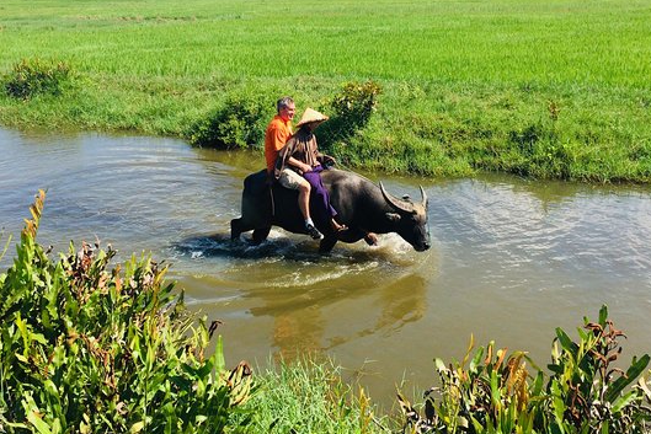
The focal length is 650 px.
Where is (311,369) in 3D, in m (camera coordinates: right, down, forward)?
(-0.10, 1.08, 4.62)

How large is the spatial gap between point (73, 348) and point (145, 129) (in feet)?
33.3

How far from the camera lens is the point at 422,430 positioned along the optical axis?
286 cm

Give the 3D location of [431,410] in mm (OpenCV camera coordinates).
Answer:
(454, 830, 2808)

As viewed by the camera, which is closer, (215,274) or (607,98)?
(215,274)

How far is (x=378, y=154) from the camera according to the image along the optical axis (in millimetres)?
10186

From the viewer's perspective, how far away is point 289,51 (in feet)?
65.7

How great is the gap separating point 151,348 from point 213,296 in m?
2.86

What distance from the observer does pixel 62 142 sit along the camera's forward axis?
11959mm

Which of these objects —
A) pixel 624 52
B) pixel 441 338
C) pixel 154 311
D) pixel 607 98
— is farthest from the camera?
pixel 624 52

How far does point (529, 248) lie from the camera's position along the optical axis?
6809 millimetres

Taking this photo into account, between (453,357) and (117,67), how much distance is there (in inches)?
617

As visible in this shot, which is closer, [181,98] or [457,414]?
[457,414]

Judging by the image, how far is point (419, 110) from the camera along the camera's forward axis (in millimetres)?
11425

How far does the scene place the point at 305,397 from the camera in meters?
3.78

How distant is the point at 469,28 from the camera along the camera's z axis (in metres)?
25.7

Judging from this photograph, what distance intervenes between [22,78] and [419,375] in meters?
13.2

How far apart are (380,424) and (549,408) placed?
3.12 feet

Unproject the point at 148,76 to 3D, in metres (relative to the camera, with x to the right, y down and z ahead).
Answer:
(-4.48, -3.55, 16.24)

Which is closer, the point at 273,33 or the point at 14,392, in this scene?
the point at 14,392

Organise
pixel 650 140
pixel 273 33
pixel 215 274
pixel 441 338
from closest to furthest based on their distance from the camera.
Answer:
pixel 441 338
pixel 215 274
pixel 650 140
pixel 273 33

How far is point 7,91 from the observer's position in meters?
14.8

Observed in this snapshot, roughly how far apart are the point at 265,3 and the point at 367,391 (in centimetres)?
5700
